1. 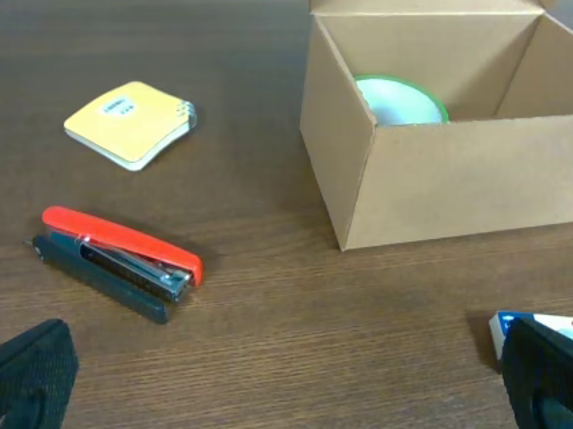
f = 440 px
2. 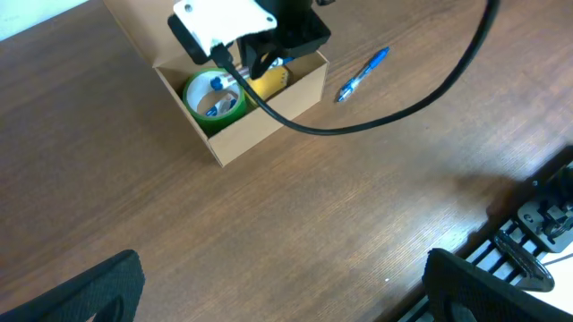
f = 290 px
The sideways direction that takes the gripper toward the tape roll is left.
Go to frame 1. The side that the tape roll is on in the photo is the right.
